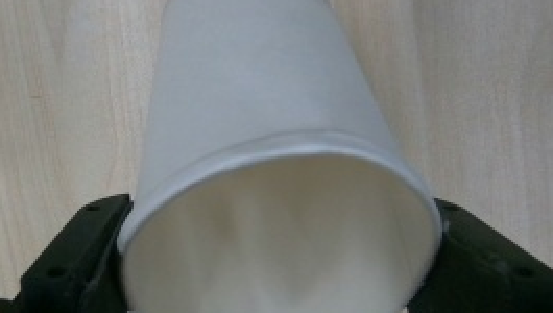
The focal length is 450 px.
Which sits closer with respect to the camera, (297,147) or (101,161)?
(297,147)

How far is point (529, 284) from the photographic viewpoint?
6.4 centimetres

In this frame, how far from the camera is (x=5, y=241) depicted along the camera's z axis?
0.652 feet

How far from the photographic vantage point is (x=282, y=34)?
0.282 ft

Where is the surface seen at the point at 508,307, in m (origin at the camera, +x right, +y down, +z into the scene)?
(0.032, 0.021, 0.066)

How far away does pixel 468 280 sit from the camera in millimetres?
73

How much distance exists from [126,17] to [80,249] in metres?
0.149

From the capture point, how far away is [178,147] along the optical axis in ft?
0.229

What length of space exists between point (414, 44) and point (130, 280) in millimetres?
153

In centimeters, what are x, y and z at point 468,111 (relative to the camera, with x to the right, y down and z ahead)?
(7.5, -1.7, 18.8)

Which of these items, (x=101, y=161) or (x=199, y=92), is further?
(x=101, y=161)

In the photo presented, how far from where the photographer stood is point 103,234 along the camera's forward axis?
0.239 feet

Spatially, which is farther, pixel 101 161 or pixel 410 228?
pixel 101 161

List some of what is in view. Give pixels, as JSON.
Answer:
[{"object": "empty white paper cup", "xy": [272, 182]}]

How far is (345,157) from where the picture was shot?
66 millimetres

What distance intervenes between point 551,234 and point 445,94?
0.230 feet

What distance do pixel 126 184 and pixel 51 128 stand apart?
0.043 metres

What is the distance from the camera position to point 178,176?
0.065m
